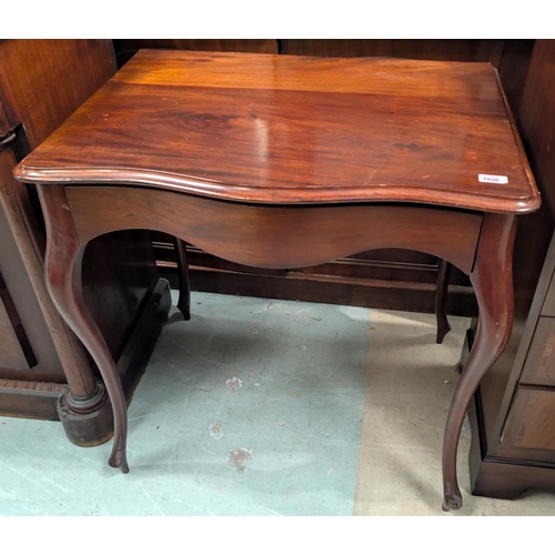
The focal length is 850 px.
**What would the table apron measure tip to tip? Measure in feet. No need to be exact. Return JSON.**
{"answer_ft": 2}

